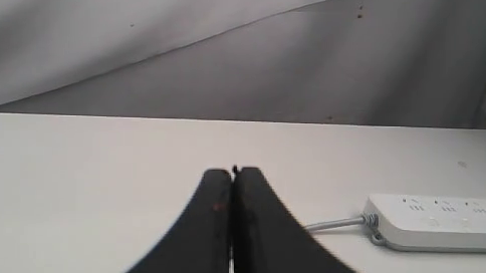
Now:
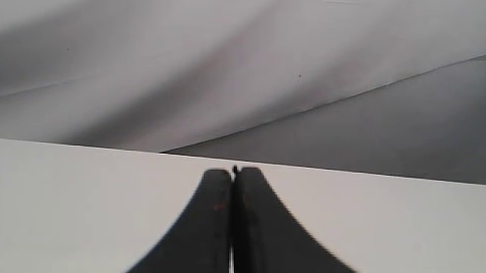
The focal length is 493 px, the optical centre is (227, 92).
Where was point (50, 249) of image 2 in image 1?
out of view
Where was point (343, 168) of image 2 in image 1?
[178, 116]
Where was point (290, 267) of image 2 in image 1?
on the gripper
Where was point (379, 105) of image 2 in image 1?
[210, 54]
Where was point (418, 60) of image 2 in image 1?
[244, 11]
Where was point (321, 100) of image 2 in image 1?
[155, 50]
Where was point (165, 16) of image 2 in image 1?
out of view
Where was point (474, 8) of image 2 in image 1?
out of view
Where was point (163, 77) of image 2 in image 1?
out of view
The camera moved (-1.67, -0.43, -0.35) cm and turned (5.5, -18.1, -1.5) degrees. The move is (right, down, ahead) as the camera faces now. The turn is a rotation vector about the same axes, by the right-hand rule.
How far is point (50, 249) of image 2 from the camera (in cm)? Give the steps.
Same point in image 1: out of view, so can't triangulate
Depth ≈ 48.7 cm
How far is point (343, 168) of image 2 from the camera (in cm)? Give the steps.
Same point in image 1: (178, 116)
Lens distortion: small
Corrected for the turn = (178, 116) rotated by (-5.5, 18.1, 1.5) degrees = (335, 166)
Disparity in x = 335 - 343 = -8 px, too small to triangulate
Depth ≈ 102.3 cm
